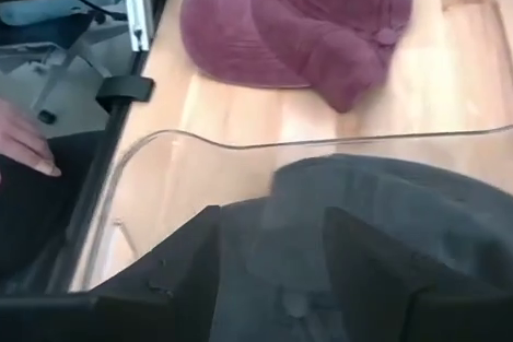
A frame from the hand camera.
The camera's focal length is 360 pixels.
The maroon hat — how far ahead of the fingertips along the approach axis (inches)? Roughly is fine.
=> 8 inches
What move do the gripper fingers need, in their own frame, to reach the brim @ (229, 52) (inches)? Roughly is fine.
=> left 1 inch, up 1 inch, forward 9 inches
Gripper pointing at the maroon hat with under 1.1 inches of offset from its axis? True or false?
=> false
